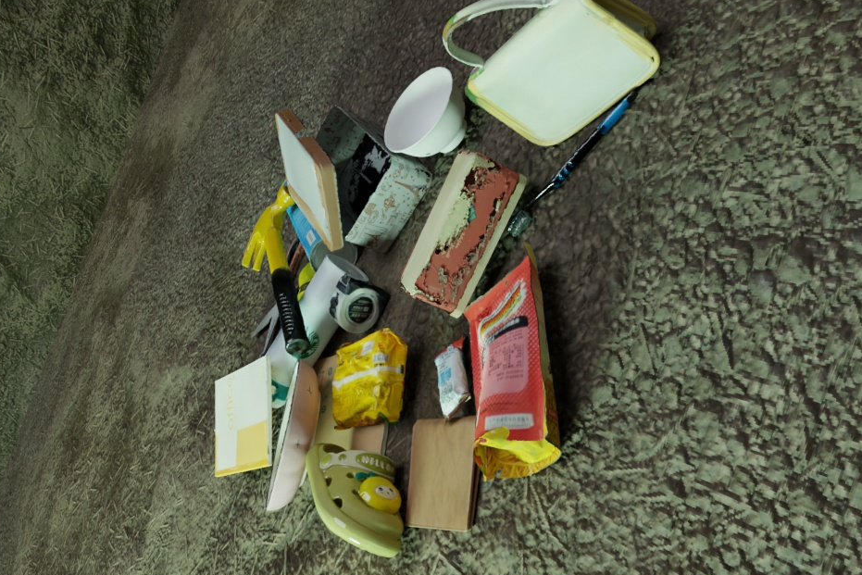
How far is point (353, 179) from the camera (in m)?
1.038
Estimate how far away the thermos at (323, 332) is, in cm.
115.8
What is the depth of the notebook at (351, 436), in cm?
108.4
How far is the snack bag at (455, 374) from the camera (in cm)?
88.7
